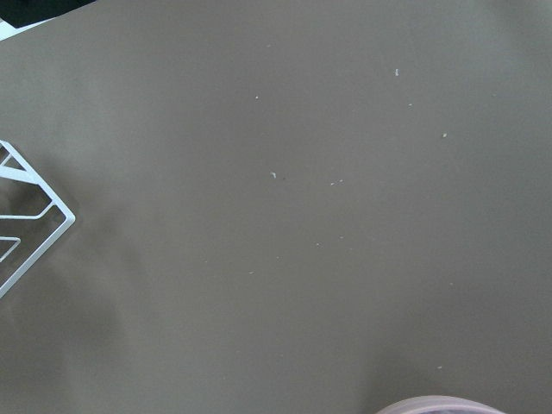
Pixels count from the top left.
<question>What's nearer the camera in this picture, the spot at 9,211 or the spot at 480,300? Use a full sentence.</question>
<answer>Of the two, the spot at 9,211 and the spot at 480,300, the one nearest the camera is the spot at 480,300.</answer>
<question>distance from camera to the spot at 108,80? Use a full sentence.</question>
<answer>From where the picture was taken, the spot at 108,80 is about 45.0 cm away.</answer>
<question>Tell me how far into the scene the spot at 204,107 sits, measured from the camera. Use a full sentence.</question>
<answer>The depth of the spot at 204,107 is 43.2 cm.</answer>
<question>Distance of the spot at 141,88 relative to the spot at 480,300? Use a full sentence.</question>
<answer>From the spot at 480,300 to the spot at 141,88 it is 41.3 cm.</answer>
